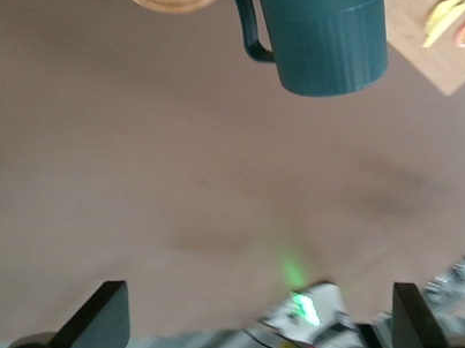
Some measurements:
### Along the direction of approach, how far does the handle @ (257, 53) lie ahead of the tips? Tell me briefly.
18.2 centimetres more.

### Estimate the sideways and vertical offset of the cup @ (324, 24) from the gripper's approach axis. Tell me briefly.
Move the gripper 3.0 centimetres right and 11.9 centimetres up.

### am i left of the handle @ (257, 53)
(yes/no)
no

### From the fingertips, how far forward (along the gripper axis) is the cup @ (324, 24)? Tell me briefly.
About 9.7 centimetres along the axis.

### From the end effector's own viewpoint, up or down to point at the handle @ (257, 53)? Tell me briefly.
Up, in the image.

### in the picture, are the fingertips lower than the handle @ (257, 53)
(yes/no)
Yes.

